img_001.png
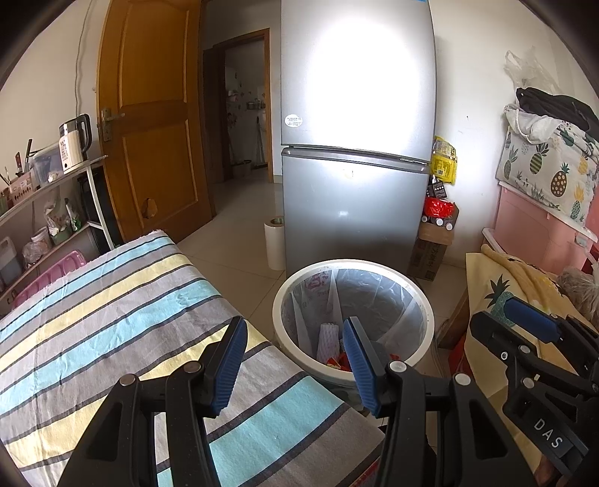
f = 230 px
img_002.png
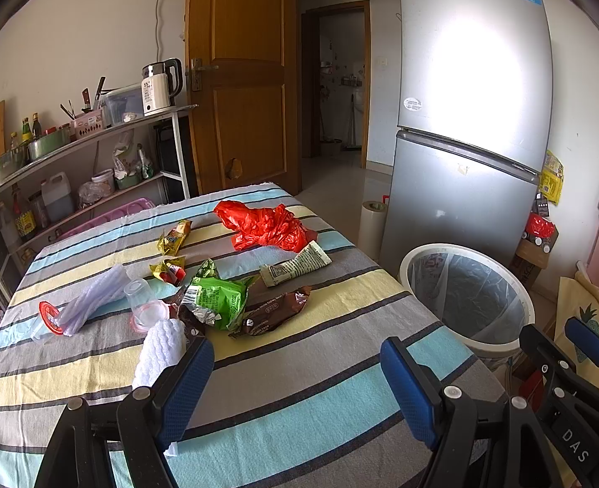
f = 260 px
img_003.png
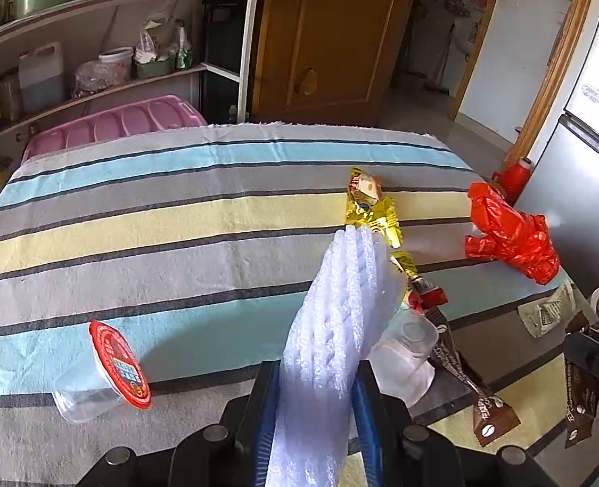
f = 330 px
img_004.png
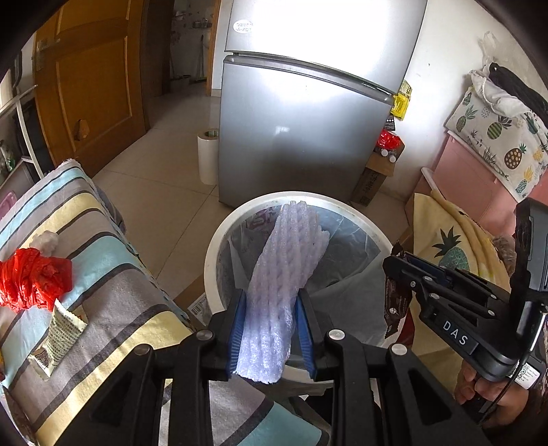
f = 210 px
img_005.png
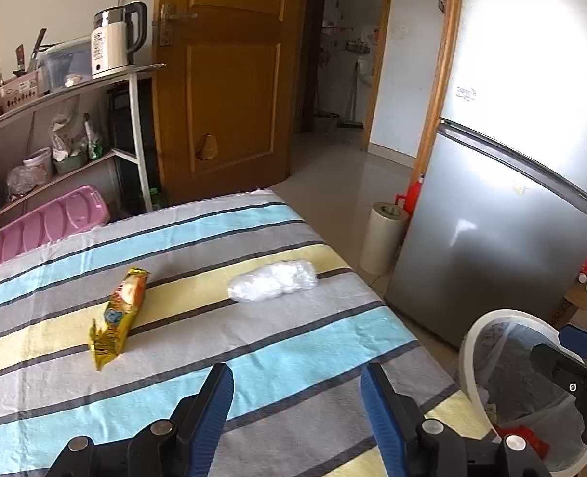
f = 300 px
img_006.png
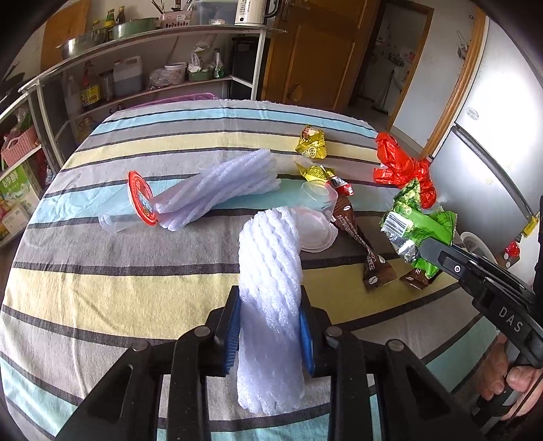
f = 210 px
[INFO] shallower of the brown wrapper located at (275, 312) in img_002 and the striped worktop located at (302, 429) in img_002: the striped worktop
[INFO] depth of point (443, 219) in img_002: 0.723 m
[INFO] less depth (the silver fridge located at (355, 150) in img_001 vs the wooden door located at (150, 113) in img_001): the silver fridge
